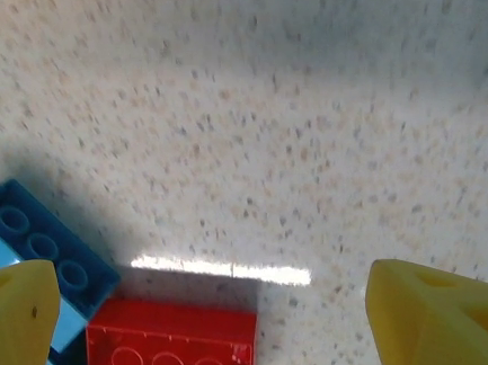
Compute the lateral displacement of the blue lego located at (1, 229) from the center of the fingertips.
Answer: To line the gripper up with the blue lego located at (1, 229), it needs to move 7.9cm left.
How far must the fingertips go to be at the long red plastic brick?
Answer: Straight-line range from the fingertips to the long red plastic brick: 9.4cm.
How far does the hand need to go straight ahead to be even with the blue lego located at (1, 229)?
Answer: The forward distance from the fingertips along the tool axis to the blue lego located at (1, 229) is 6.2cm.
